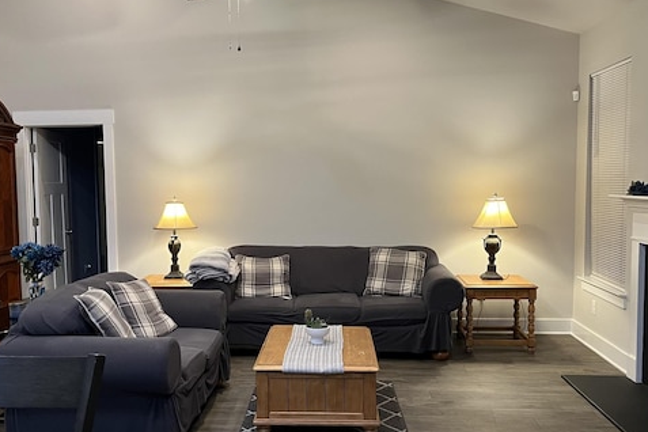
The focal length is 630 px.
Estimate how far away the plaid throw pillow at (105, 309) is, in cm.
335.9
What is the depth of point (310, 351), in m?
3.548
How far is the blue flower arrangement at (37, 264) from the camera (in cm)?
381.6
